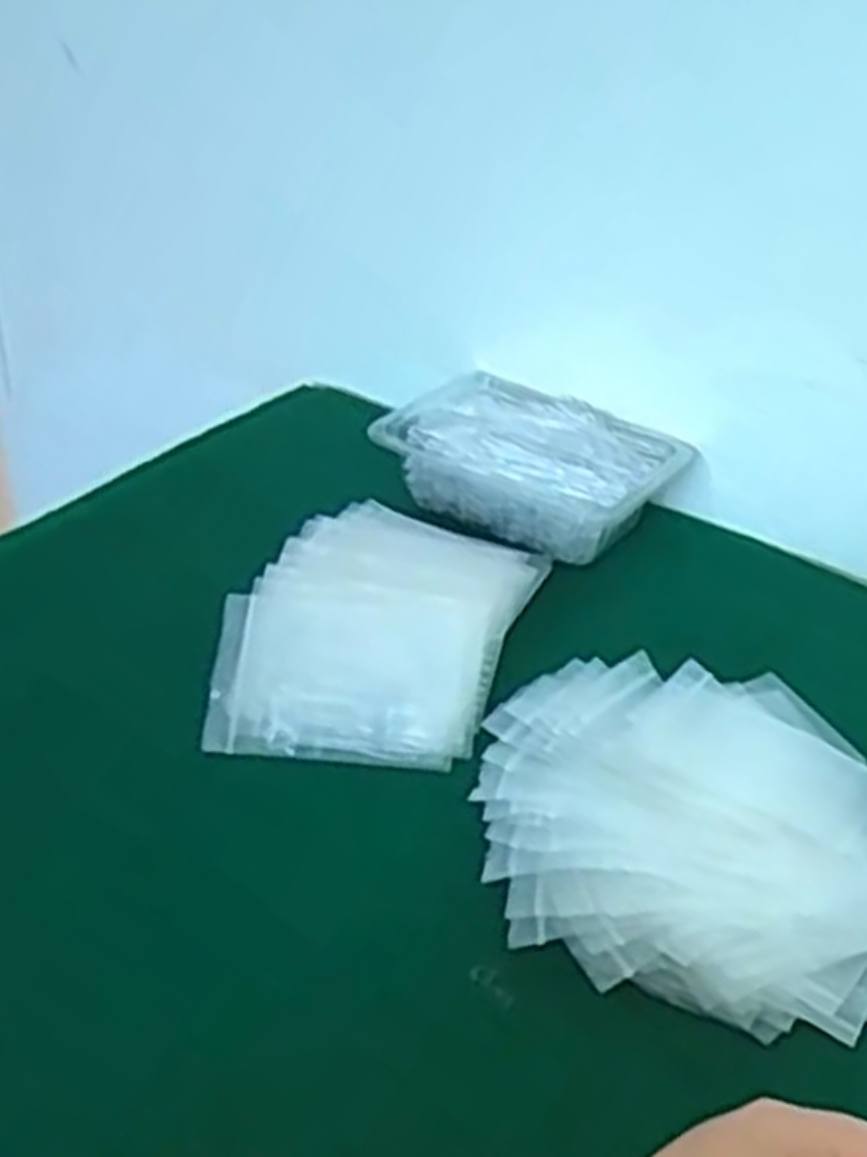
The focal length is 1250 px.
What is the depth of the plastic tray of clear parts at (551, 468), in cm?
80.6
